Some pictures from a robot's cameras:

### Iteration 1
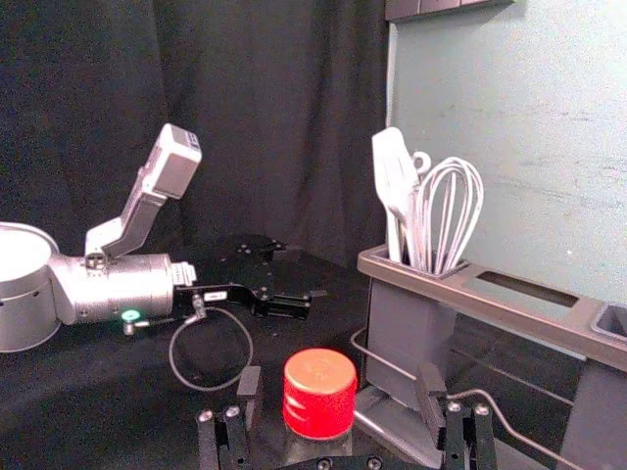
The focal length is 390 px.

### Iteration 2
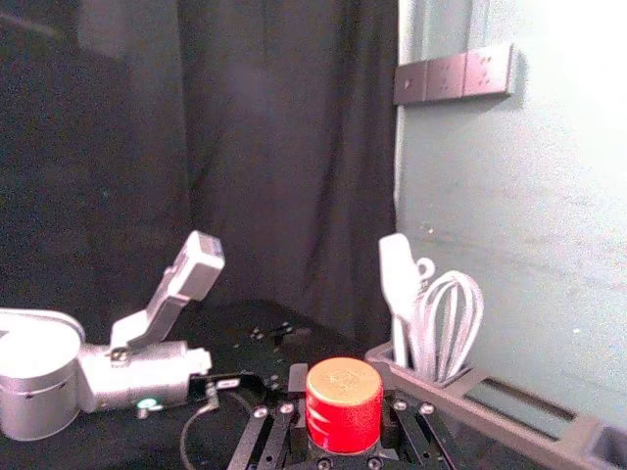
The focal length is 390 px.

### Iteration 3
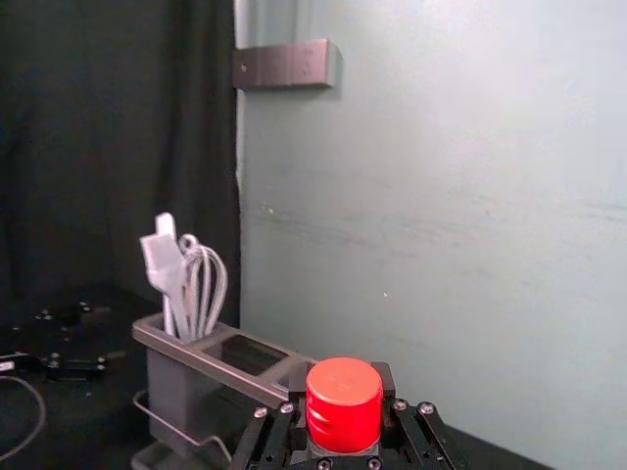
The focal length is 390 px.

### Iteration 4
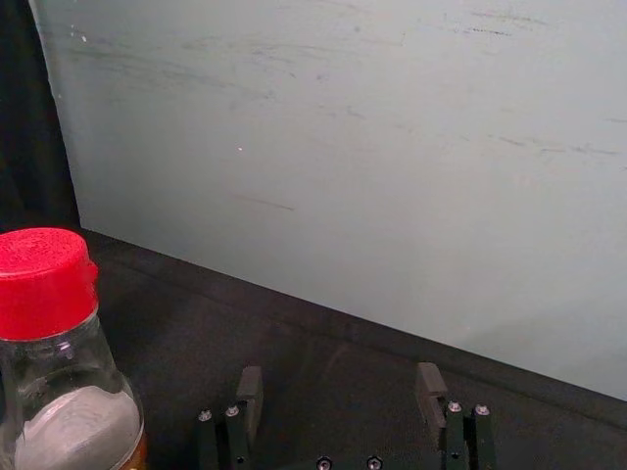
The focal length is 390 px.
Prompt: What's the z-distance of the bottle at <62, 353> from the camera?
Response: approximately 11.7 cm

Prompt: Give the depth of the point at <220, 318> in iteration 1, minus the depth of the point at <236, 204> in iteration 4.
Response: -20.9 cm

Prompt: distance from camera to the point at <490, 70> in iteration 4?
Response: approximately 51.0 cm

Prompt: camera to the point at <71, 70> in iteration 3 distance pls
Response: approximately 73.4 cm

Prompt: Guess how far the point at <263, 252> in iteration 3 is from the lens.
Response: approximately 100.4 cm

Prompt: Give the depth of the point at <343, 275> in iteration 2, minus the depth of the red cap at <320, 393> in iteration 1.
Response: 83.8 cm

